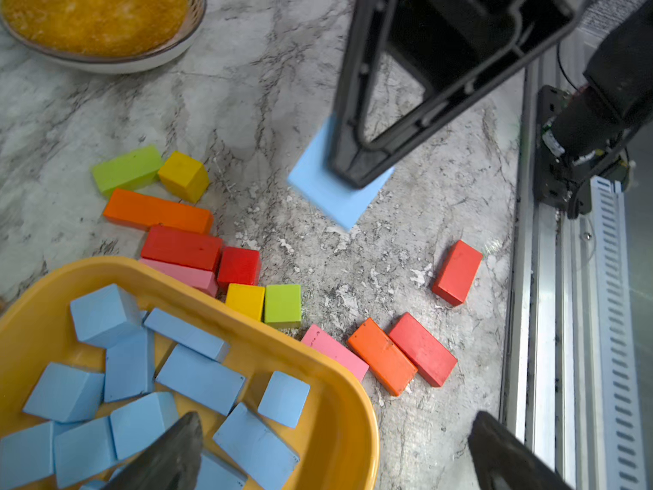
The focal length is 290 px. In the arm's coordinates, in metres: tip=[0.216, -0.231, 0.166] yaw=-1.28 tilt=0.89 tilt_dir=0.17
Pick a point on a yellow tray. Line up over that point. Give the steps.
Yellow tray: at (37, 333)
Where the gripper would land: (304, 407)
Error right in the image: about -0.177 m
Error up in the image: about 0.044 m
Image right, in the arm's axes = (cos(yaw), sin(yaw)) = (cos(-1.28), sin(-1.28)) = (0.287, -0.958)
Image up, in the arm's axes = (-sin(yaw), cos(yaw)) = (0.958, 0.287)
Move = error right * image right + error up * image up = -0.177 * (0.287, -0.958) + 0.044 * (0.958, 0.287) = (-0.009, 0.182) m
Goal = tip + move = (0.216, -0.231) + (-0.009, 0.182) = (0.207, -0.049) m
Distance to move = sqrt((-0.009)^2 + 0.182^2) = 0.182 m
Lined up to begin with (within 0.02 m)? 0.182 >= 0.02, so no
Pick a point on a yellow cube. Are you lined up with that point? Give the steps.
Yellow cube: at (183, 176)
Where the gripper would land: (304, 407)
Error right in the image: about -0.117 m
Error up in the image: about 0.178 m
Image right, in the arm's axes = (cos(yaw), sin(yaw)) = (cos(-1.28), sin(-1.28)) = (0.287, -0.958)
Image up, in the arm's axes = (-sin(yaw), cos(yaw)) = (0.958, 0.287)
Move = error right * image right + error up * image up = -0.117 * (0.287, -0.958) + 0.178 * (0.958, 0.287) = (0.137, 0.163) m
Goal = tip + move = (0.216, -0.231) + (0.137, 0.163) = (0.353, -0.068) m
Distance to move = sqrt(0.137^2 + 0.163^2) = 0.213 m
Lined up (within 0.02 m)? 0.213 >= 0.02, so no
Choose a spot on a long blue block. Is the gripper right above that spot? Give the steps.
Long blue block: at (66, 395)
Where the gripper would land: (304, 407)
Error right in the image: about -0.157 m
Error up in the image: about 0.008 m
Image right, in the arm's axes = (cos(yaw), sin(yaw)) = (cos(-1.28), sin(-1.28)) = (0.287, -0.958)
Image up, in the arm's axes = (-sin(yaw), cos(yaw)) = (0.958, 0.287)
Move = error right * image right + error up * image up = -0.157 * (0.287, -0.958) + 0.008 * (0.958, 0.287) = (-0.037, 0.153) m
Goal = tip + move = (0.216, -0.231) + (-0.037, 0.153) = (0.179, -0.078) m
Distance to move = sqrt((-0.037)^2 + 0.153^2) = 0.157 m
Lined up (within 0.02 m)? 0.157 >= 0.02, so no
